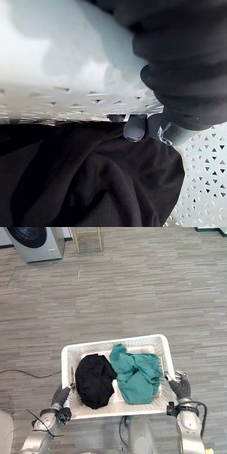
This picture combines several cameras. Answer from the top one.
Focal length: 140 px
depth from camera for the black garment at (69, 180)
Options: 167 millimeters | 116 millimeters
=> 116 millimeters
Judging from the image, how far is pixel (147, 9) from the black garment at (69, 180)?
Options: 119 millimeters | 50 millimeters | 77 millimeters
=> 119 millimeters
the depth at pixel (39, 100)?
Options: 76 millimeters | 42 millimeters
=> 76 millimeters
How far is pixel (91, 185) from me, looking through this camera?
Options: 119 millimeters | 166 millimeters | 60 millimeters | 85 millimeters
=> 119 millimeters
